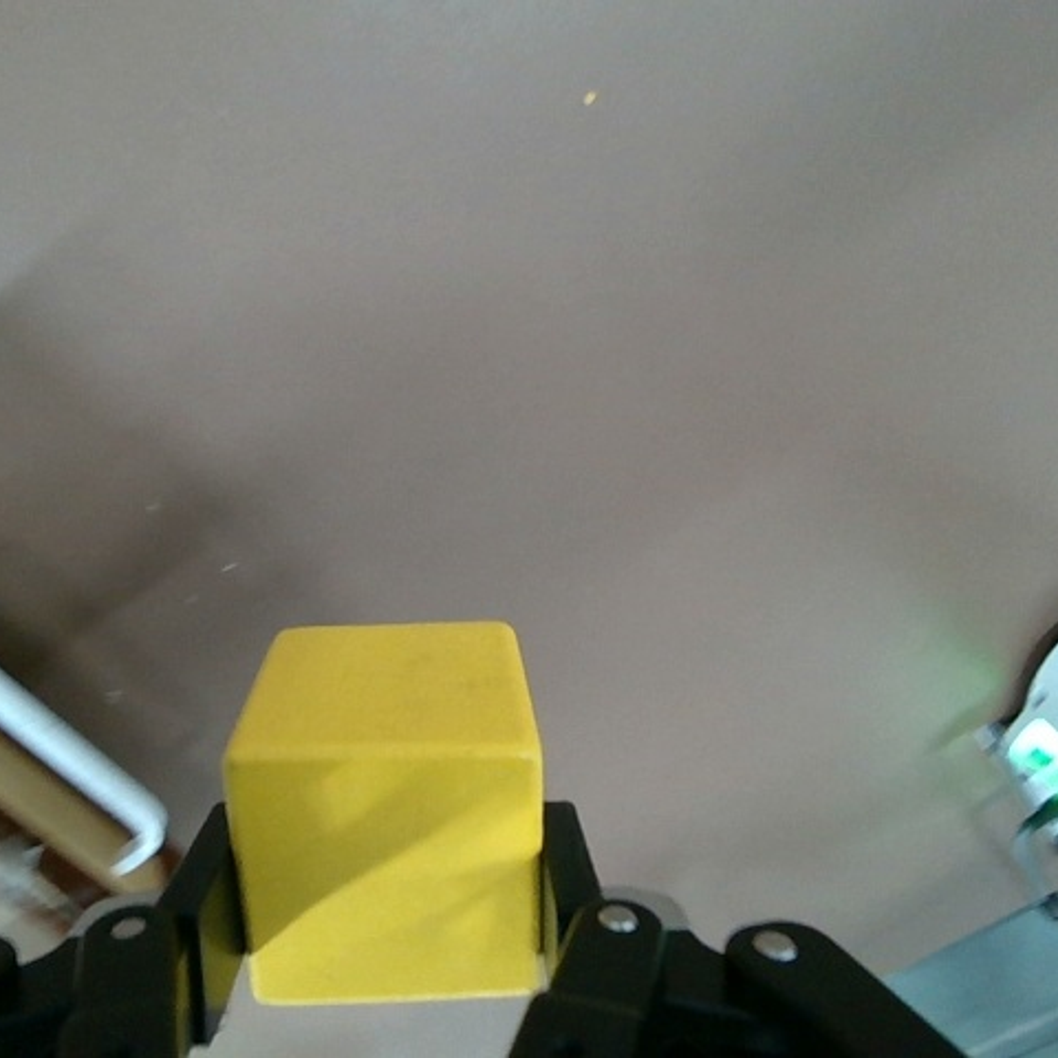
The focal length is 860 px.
estimated width of the block (millimetres)	50
lens-to-block distance (millimetres)	133
